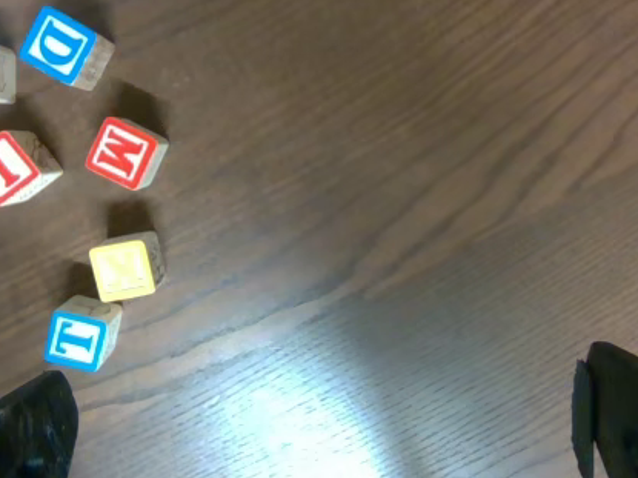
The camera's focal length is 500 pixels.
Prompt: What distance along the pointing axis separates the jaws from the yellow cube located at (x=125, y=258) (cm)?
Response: Approx. 16.4 centimeters

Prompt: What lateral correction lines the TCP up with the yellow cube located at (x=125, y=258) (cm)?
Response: 10.3 centimeters to the left

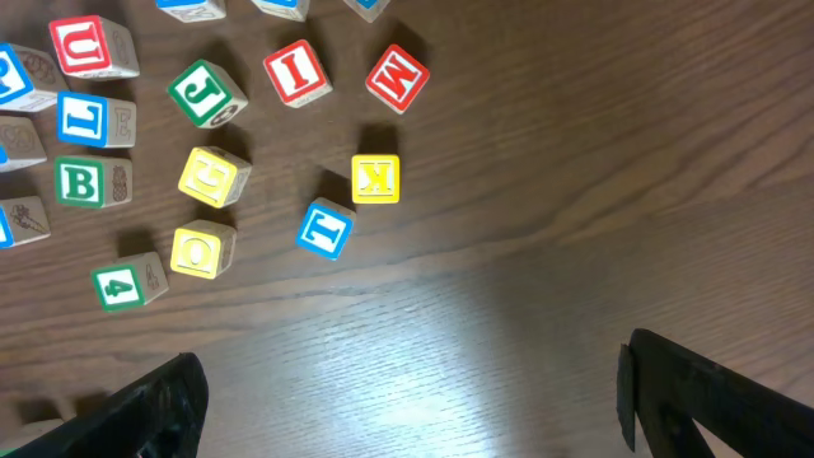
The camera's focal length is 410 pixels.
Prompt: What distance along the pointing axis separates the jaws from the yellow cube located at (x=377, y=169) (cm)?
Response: Approx. 18.2 centimeters

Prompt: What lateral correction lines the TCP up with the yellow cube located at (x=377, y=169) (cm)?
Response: 1.8 centimeters to the left

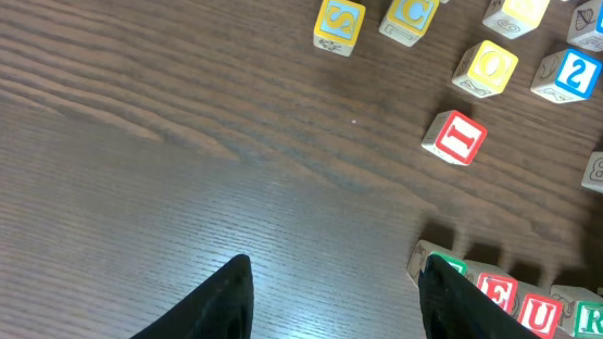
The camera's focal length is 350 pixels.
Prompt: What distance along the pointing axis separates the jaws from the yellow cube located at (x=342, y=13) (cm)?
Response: Approx. 19.0 centimeters

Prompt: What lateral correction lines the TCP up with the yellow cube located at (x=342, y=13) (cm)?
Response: 0.6 centimeters to the right

